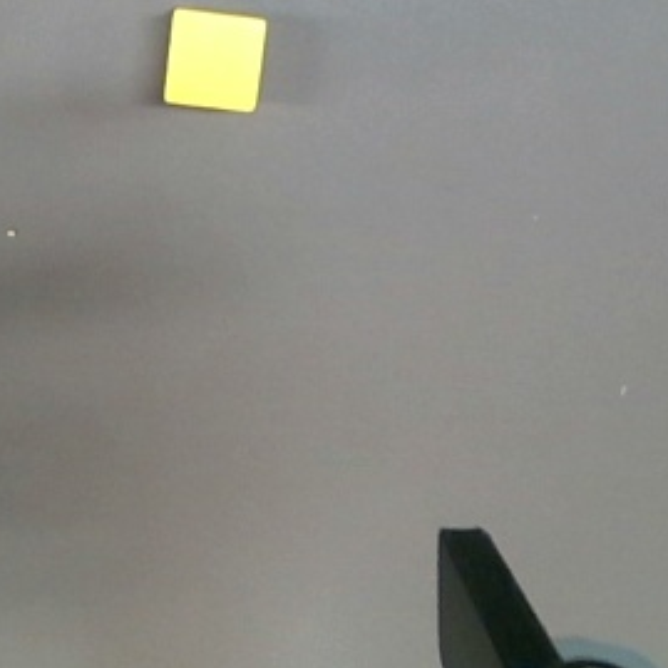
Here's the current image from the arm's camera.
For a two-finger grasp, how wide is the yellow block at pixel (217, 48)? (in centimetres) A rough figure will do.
My estimate is 5 centimetres.
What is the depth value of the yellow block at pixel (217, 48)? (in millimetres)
It's roughly 504 millimetres from the lens.
